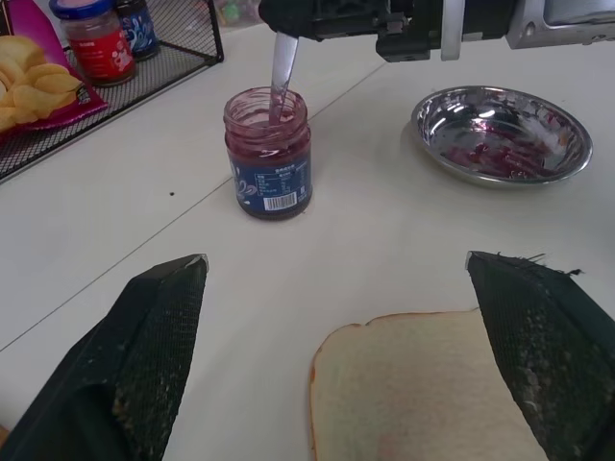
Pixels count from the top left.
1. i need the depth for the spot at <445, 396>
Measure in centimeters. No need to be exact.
Estimated at 19 centimeters.
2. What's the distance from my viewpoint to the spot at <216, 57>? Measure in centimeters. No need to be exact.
Depth: 45 centimeters.
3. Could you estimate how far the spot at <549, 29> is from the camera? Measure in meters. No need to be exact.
Somewhere near 0.17 meters.
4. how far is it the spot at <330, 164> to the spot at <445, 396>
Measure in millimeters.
I get 202 millimeters.
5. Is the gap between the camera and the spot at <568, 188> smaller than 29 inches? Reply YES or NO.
YES
